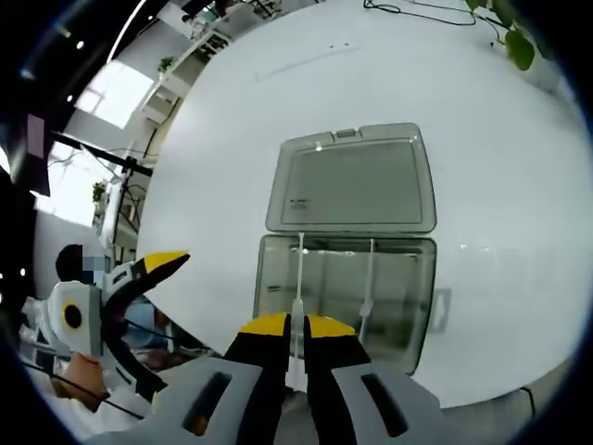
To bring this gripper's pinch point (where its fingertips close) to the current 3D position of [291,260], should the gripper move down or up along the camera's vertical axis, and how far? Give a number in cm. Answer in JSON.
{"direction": "up", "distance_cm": 2.4}

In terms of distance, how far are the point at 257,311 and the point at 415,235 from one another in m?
0.164

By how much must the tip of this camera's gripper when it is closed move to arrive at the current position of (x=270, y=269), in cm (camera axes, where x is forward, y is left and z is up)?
(7.7, 3.2, 1.7)

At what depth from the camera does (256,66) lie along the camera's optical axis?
0.400 m

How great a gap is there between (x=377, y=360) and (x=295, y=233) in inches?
6.31

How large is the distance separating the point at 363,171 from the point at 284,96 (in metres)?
0.236

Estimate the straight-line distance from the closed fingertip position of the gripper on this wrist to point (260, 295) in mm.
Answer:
77

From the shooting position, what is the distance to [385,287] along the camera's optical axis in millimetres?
172

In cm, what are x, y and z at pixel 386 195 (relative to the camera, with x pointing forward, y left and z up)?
(16.6, -8.3, 2.9)

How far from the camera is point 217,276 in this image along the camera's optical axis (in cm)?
28.5

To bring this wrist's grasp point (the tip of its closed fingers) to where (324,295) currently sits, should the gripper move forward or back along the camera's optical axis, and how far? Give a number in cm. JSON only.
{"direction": "forward", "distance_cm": 7.5}

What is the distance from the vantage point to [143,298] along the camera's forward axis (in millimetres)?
622

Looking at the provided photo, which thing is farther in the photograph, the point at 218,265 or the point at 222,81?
the point at 222,81

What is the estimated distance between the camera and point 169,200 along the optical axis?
43.2cm

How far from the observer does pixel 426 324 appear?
109 mm

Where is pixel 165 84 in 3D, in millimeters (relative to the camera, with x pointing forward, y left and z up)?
(2252, 2411, 2605)

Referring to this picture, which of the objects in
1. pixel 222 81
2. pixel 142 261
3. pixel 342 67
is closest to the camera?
pixel 142 261

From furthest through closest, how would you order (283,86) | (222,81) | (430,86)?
1. (222,81)
2. (283,86)
3. (430,86)

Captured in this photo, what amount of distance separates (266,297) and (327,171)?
0.148 metres

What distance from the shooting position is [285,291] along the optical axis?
22.0 cm

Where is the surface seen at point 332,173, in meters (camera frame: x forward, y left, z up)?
(0.199, -0.037, 0.056)

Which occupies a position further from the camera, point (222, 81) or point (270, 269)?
point (222, 81)

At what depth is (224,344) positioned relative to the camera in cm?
25.4

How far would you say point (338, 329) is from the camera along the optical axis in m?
0.087

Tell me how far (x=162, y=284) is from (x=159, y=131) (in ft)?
15.345

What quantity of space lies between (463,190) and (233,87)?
1.844 feet
